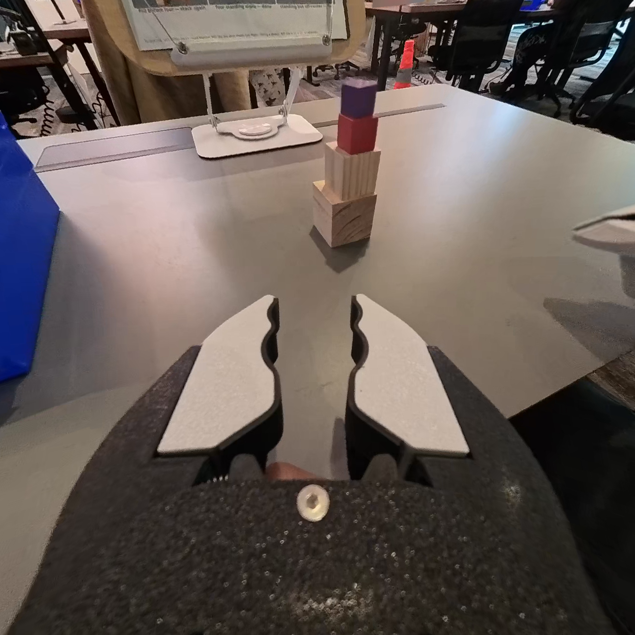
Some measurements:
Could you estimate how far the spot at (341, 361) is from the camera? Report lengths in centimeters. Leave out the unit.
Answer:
20.7
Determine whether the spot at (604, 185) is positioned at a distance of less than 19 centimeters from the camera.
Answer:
No.
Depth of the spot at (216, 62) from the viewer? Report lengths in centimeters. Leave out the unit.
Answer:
34.6
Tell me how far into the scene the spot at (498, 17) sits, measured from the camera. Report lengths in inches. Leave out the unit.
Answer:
82.2
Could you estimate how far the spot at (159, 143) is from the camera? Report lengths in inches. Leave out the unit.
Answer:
19.3
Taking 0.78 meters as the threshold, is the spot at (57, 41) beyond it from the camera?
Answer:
Yes.
